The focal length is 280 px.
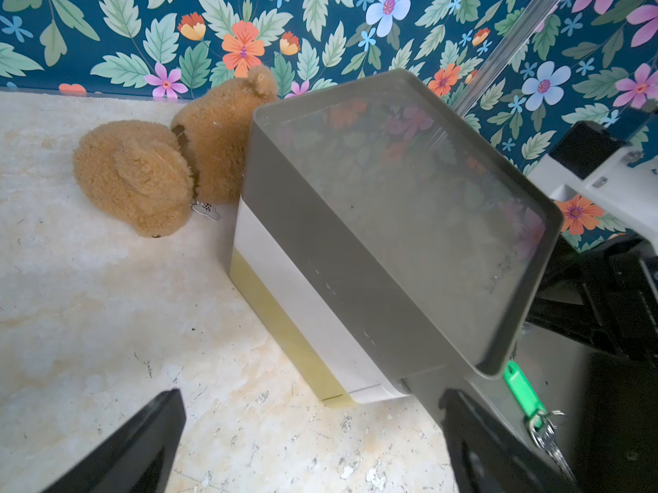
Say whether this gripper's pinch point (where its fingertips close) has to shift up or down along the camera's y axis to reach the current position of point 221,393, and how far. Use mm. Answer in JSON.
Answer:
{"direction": "down", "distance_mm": 91}

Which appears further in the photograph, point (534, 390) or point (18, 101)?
point (18, 101)

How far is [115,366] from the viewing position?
0.256 m

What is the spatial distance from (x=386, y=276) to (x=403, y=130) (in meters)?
0.141

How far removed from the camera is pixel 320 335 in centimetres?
23.5

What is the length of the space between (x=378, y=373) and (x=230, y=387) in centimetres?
17.2

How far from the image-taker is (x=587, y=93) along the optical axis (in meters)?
0.586

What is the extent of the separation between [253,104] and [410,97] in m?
0.165

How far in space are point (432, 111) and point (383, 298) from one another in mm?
202

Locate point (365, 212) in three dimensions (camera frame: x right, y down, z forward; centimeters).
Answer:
(2.2, -2.0, 17.4)

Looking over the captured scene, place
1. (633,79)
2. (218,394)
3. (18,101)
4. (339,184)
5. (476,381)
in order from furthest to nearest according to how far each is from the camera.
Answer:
(633,79)
(18,101)
(218,394)
(339,184)
(476,381)

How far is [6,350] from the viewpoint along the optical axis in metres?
0.233

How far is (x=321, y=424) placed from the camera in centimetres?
29.9

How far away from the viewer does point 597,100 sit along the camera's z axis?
0.575 meters

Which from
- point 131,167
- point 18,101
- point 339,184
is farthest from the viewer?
point 18,101

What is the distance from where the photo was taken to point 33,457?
0.209 m

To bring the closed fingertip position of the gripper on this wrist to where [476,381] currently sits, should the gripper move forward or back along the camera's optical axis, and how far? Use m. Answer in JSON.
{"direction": "forward", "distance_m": 0.045}

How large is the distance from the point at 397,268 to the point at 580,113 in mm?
707

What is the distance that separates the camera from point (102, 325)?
268mm

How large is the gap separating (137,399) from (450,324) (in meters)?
0.282

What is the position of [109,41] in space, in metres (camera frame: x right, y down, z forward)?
(-0.319, -0.280, 0.385)

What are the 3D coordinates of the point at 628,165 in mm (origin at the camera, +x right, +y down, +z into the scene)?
(197, -50, 190)

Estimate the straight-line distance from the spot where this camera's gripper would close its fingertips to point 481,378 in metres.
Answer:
0.089

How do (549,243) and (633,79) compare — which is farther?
(633,79)

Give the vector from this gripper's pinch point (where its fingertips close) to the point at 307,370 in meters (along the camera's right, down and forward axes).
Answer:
(-0.019, 0.074, 0.200)

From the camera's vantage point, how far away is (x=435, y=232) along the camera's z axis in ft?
0.612

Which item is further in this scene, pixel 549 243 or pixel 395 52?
pixel 395 52
